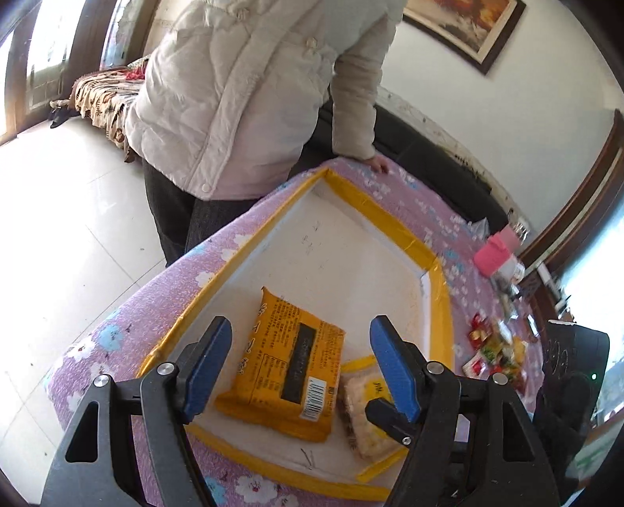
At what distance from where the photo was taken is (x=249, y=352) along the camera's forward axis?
0.453ft

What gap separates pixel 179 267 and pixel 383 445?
0.214m

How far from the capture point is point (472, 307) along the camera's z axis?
388mm

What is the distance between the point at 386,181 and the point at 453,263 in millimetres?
258

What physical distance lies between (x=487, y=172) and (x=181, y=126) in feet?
6.244

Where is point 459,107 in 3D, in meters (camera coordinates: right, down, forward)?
(1.043, -1.010, 1.235)

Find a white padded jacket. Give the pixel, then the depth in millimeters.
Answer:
[233, 95], 282 millimeters

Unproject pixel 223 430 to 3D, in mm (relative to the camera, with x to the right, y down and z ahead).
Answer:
(-52, 106, 110)

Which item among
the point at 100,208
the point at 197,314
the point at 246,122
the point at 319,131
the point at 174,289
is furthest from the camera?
the point at 319,131

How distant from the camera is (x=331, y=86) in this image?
1.514 ft

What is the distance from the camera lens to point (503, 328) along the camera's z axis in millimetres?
349

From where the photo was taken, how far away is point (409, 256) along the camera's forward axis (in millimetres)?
341

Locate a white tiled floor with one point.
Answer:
(56, 202)

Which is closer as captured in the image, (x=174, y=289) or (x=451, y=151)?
(x=174, y=289)

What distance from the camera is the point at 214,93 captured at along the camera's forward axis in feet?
0.924

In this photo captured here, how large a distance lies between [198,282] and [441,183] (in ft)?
5.244

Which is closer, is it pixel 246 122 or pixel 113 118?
pixel 246 122

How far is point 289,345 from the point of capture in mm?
155

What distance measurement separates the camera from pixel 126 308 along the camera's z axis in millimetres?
130
